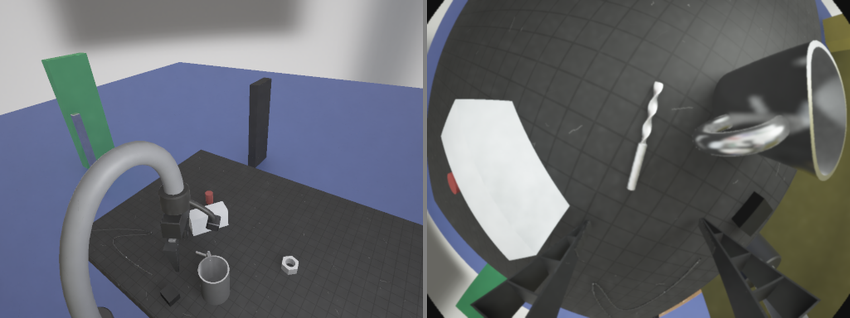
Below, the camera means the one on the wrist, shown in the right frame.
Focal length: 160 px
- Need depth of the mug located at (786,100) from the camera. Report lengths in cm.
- Looks like 4.0 centimetres.
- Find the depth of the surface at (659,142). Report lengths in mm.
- The surface at (659,142) sits about 117 millimetres away.
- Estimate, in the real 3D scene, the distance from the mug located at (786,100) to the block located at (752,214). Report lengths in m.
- It comes to 0.121 metres.
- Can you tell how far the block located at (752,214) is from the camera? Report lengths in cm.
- The depth is 11.7 centimetres.
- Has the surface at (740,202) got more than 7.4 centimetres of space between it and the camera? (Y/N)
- Y.
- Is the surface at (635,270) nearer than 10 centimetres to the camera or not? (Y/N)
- N.
